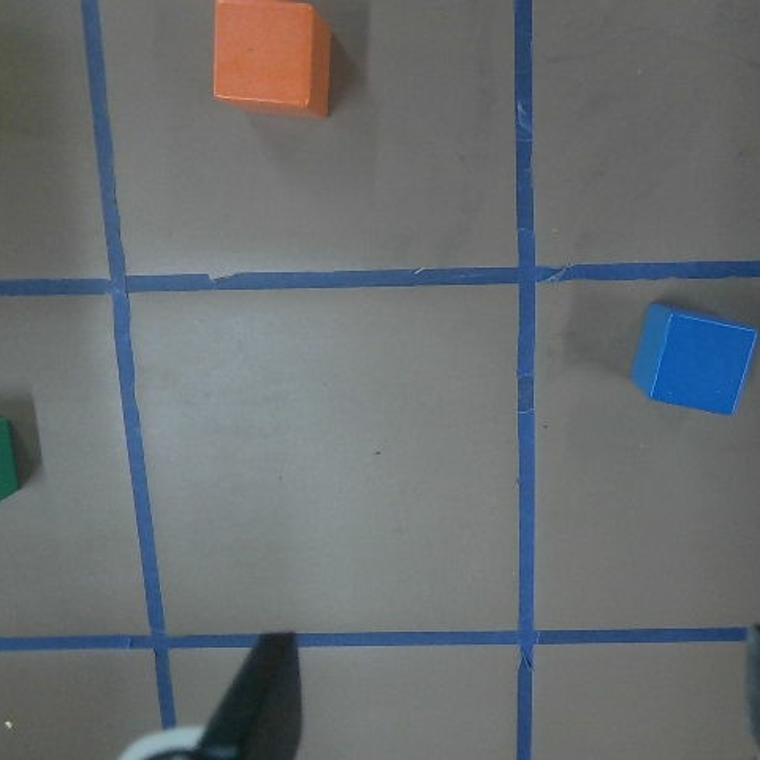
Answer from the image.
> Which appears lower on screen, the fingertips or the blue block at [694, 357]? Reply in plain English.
In the picture, the fingertips appear lower than the blue block at [694, 357].
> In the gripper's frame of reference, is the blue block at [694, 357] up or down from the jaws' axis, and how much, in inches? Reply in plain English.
The up/down offset of the blue block at [694, 357] from the tool axis, in the gripper frame, is 1.7 in up.
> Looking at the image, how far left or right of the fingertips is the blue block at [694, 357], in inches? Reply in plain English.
Compared with the fingertips, the blue block at [694, 357] sits off to the side by 4.4 in to the right.
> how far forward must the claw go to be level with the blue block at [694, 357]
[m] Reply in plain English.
Counting only the direction the gripper points, the blue block at [694, 357] is ahead of the jaw tips by 0.242 m.
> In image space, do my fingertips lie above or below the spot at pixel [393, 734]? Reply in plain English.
The fingertips appear above the spot at pixel [393, 734] in the image.
